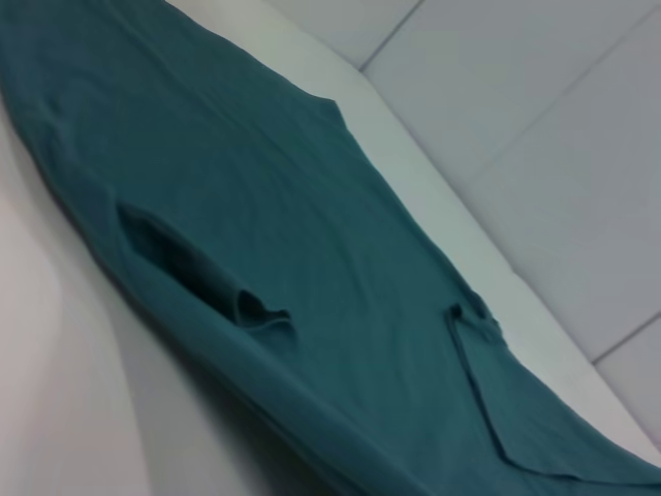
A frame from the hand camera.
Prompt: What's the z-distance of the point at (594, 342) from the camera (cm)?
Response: 97.5

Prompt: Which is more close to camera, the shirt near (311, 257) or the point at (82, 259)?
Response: point at (82, 259)

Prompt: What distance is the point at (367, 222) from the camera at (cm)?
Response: 65.5

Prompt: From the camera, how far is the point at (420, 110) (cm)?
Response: 127.6

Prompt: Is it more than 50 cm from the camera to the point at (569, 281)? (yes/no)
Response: Yes

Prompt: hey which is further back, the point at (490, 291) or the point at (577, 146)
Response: point at (577, 146)

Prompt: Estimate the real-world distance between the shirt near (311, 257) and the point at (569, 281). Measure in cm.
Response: 66.6

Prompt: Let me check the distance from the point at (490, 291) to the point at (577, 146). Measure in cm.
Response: 37.4

